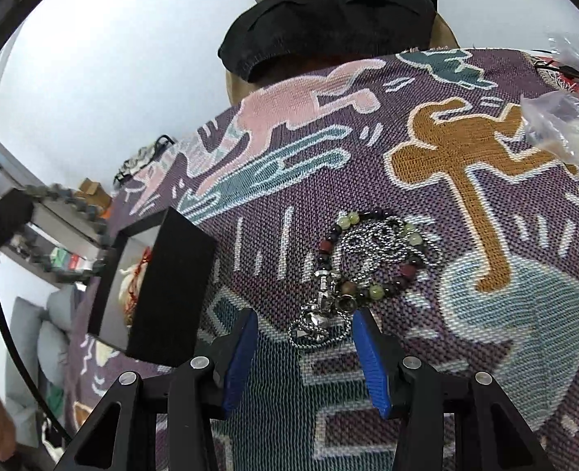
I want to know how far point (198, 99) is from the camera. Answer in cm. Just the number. 145.6
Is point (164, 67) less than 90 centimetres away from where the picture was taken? nope
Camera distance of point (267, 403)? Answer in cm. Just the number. 12.9
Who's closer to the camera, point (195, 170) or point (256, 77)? point (195, 170)
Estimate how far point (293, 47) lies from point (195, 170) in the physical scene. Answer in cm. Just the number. 30.9
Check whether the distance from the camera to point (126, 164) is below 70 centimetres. nope
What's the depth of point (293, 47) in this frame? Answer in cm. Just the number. 39.1
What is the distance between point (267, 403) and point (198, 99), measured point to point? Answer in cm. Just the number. 177.9
